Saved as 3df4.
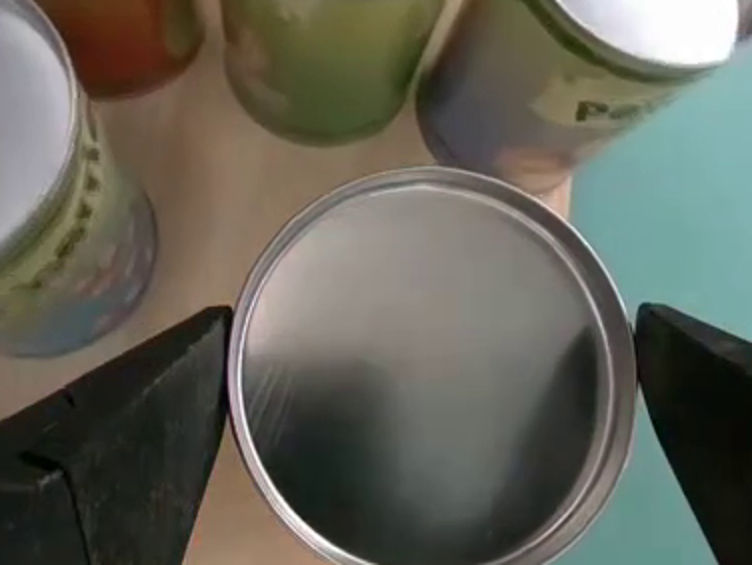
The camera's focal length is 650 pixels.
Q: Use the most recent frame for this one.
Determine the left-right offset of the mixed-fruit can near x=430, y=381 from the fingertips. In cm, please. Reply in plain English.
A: Laterally, the mixed-fruit can near x=430, y=381 lies away from the gripper tips by 0.4 centimeters to the left.
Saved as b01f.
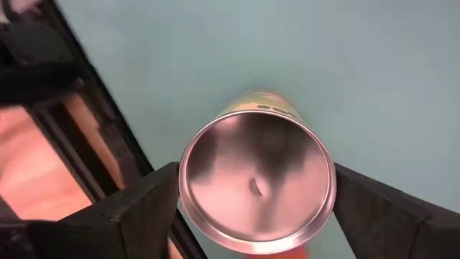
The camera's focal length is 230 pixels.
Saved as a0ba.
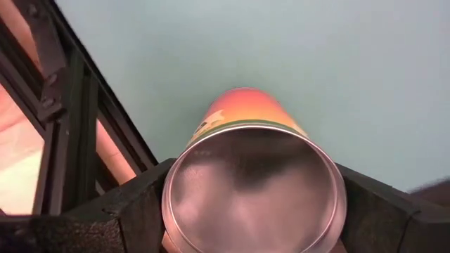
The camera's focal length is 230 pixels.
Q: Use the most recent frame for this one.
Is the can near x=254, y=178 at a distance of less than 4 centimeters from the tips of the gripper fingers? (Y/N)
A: Y
